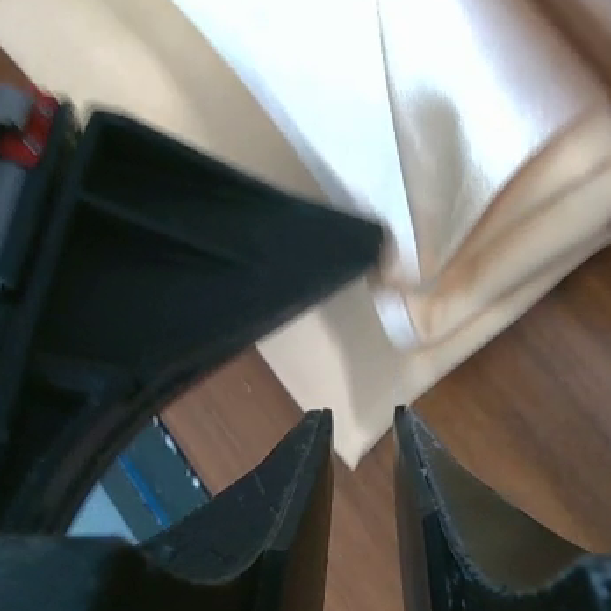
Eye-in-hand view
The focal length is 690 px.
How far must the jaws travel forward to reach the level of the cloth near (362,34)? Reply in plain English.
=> Only counting the approach direction, the cloth is forward of the fingertip plane by 8.8 cm.
